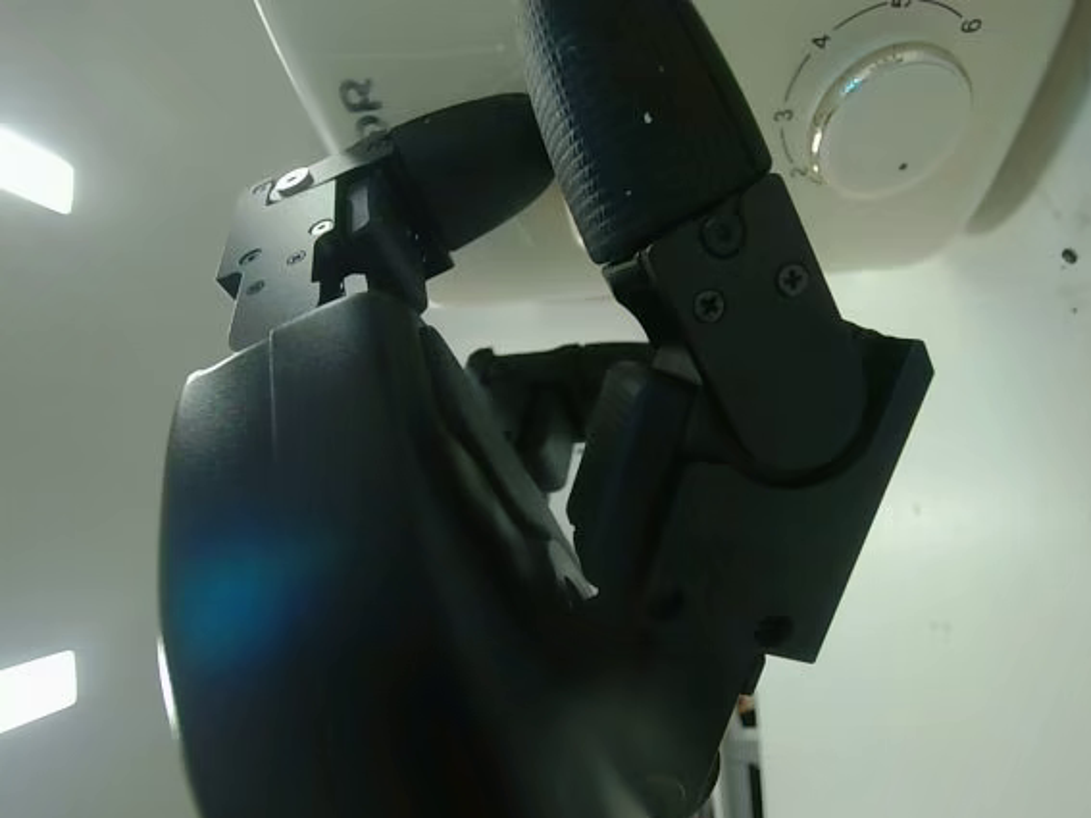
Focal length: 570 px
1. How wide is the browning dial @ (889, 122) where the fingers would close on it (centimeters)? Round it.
3 cm
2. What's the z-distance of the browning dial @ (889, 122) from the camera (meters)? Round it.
0.11 m
